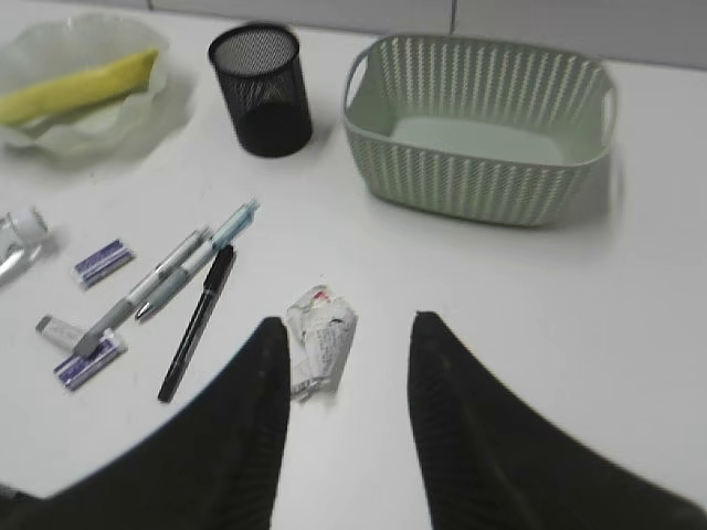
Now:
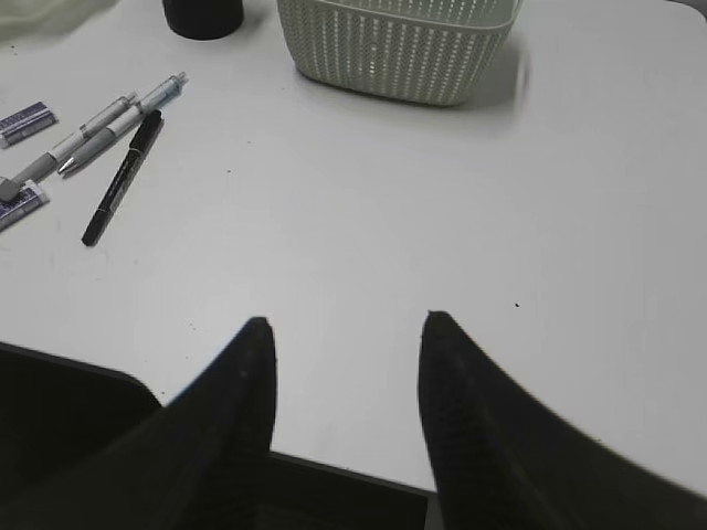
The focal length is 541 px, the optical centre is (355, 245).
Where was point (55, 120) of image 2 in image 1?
[132, 257]
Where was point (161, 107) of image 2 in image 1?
[234, 239]
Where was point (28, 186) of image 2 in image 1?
[106, 336]
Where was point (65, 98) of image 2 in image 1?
[142, 231]
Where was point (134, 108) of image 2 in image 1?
[207, 243]
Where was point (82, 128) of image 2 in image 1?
[158, 268]
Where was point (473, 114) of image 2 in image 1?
[560, 235]
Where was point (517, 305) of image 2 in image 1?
hidden
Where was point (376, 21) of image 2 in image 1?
[451, 159]
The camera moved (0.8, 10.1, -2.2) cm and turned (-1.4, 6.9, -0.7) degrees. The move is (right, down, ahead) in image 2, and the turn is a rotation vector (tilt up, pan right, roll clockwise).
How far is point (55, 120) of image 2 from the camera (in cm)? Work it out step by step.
Same point in image 1: (132, 257)
Lens distortion: small
With the camera's turn undone = (132, 257) rotated by (1.4, -6.9, 0.7) degrees = (51, 241)
Disparity in y = 241 - 120 = 121 px
Pixels from centre = 241 - 245 = -4 px
Depth = (focal length × move down - pixels from centre × move ahead) / disparity = (541 × 10.1 - (-4) × (-2.2)) / 121 = (5464.1 - 8.8) / 121 = 5455.3 / 121 = 45.1 cm
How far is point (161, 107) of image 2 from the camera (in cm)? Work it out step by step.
Same point in image 1: (234, 239)
Lens distortion: small
With the camera's turn undone = (234, 239) rotated by (1.4, -6.9, 0.7) degrees = (163, 223)
Disparity in y = 223 - 107 = 116 px
Pixels from centre = 223 - 245 = -22 px
Depth = (focal length × move down - pixels from centre × move ahead) / disparity = (541 × 10.1 - (-22) × (-2.2)) / 116 = (5464.1 - 48.4) / 116 = 5415.7 / 116 = 46.7 cm
